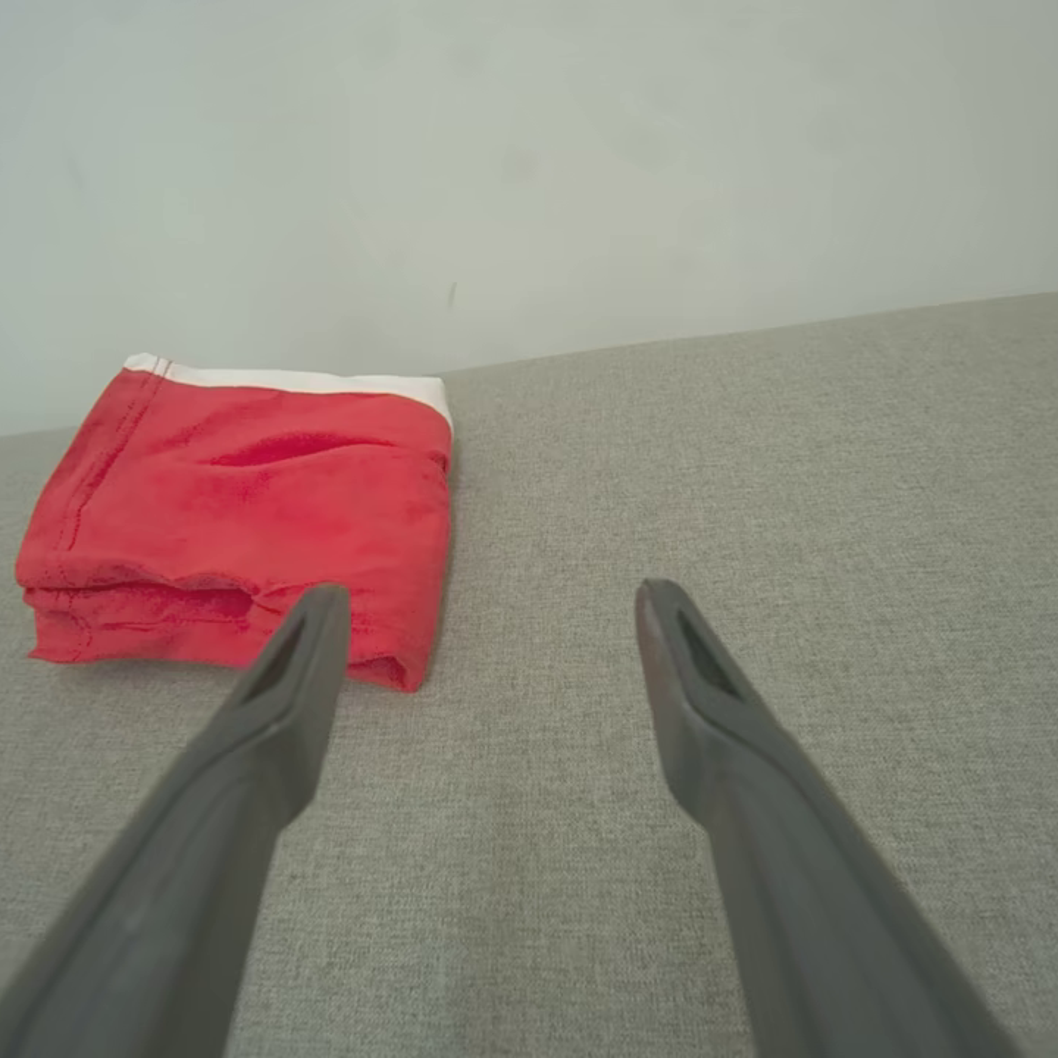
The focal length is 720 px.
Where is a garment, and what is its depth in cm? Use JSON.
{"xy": [252, 482], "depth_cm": 28.2}
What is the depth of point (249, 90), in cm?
50.1
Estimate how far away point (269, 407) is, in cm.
32.6
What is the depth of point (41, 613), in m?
0.259
